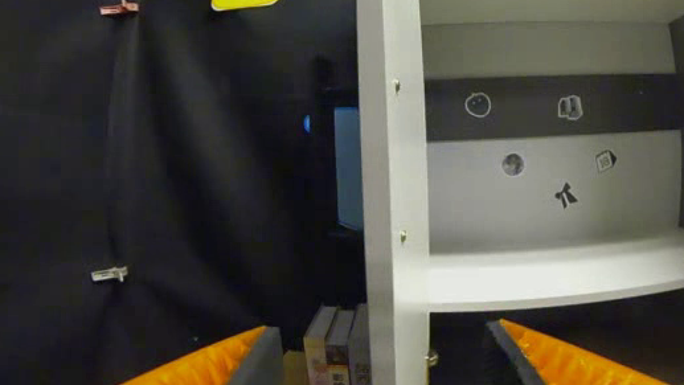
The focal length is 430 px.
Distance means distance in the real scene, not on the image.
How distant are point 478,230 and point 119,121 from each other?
31.88 inches

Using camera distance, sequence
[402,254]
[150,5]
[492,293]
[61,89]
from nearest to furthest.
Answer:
[402,254]
[492,293]
[61,89]
[150,5]

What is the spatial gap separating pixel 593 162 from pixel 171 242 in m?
0.914

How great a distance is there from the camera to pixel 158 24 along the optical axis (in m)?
0.857

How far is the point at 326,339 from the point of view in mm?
628

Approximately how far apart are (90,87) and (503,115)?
85.9cm

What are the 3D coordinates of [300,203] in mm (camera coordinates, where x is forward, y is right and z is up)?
(924, -90, -28)

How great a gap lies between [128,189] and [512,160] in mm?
817

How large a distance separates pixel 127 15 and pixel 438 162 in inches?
31.94

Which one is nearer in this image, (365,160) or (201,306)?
(365,160)

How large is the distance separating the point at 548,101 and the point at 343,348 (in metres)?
0.576

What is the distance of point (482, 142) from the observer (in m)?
0.701

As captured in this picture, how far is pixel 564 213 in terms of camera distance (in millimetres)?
682

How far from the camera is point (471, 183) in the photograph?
0.718 meters

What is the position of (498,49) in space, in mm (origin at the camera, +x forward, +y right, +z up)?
(672, 277, 283)

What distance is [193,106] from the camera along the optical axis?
879mm

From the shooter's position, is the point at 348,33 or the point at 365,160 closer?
the point at 365,160

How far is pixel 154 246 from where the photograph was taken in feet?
3.069

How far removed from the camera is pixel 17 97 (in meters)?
0.616

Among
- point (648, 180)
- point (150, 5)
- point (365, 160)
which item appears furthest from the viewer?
point (150, 5)

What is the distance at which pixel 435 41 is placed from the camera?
697 mm

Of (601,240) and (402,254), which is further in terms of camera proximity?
(601,240)

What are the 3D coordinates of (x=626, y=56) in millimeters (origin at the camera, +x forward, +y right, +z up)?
(610, 522, 266)
